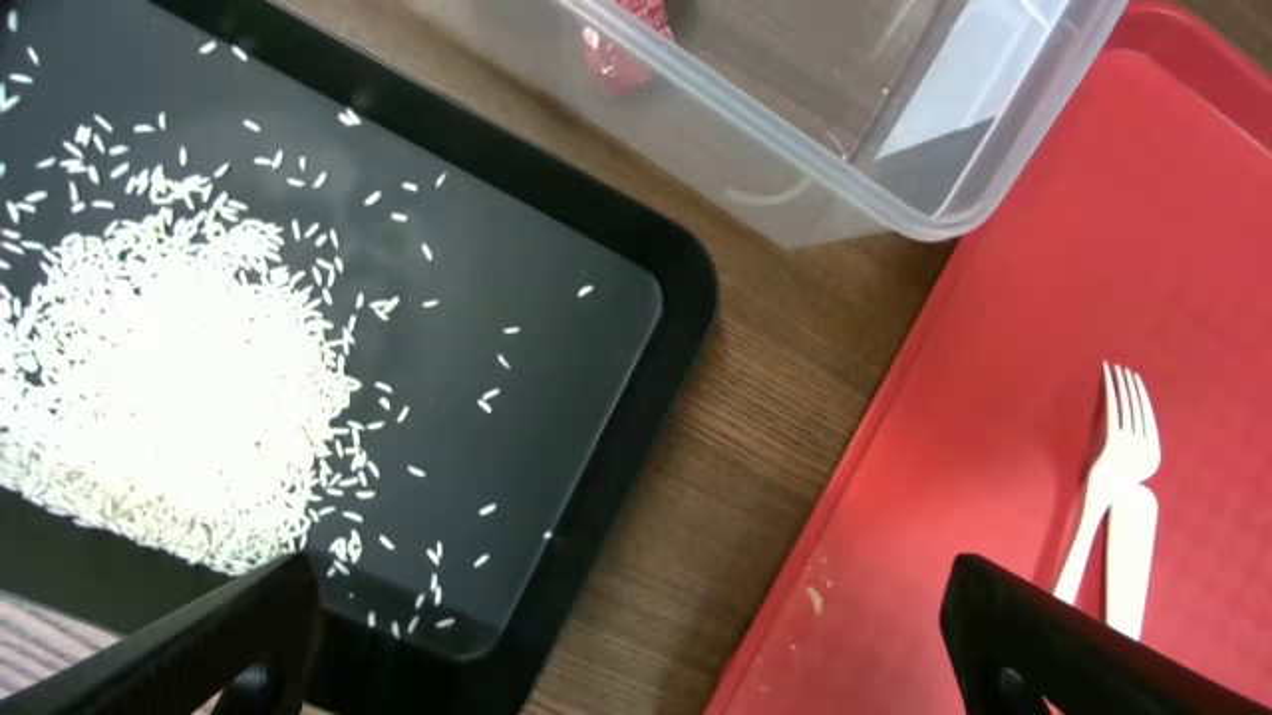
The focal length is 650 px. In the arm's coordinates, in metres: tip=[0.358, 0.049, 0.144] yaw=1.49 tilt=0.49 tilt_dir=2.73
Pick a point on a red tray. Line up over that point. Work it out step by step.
Red tray: pixel (1115, 269)
Where the gripper would land: (564, 450)
Gap right in the picture ≈ 0.247 m
Gap up in the picture ≈ 0.079 m
Picture right, in the arm's axes = (cos(yaw), sin(yaw)) = (cos(1.49), sin(1.49)) = (0.081, 0.997)
Picture up, in the arm's axes = (-sin(yaw), cos(yaw)) = (-0.997, 0.081)
Move = gap right · picture right + gap up · picture up = 0.247 · (0.081, 0.997) + 0.079 · (-0.997, 0.081) = (-0.059, 0.253) m
Target = tip + move = (0.358, 0.049) + (-0.059, 0.253) = (0.299, 0.302) m
Length of the move = √((-0.059)² + 0.253²) = 0.260 m
Lined up before moving (within 0.02 m)? 0.260 ≥ 0.02, so no
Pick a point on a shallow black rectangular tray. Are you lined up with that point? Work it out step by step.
Shallow black rectangular tray: pixel (116, 584)
Where the gripper would land: (564, 450)
Gap right in the picture ≈ -0.143 m
Gap up in the picture ≈ -0.039 m
Picture right, in the arm's axes = (cos(yaw), sin(yaw)) = (cos(1.49), sin(1.49)) = (0.081, 0.997)
Picture up, in the arm's axes = (-sin(yaw), cos(yaw)) = (-0.997, 0.081)
Move = gap right · picture right + gap up · picture up = -0.143 · (0.081, 0.997) + (-0.039) · (-0.997, 0.081) = (0.027, -0.146) m
Target = tip + move = (0.358, 0.049) + (0.027, -0.146) = (0.385, -0.097) m
Length of the move = √(0.027² + (-0.146)²) = 0.148 m
Lined up (within 0.02 m)? 0.148 ≥ 0.02, so no
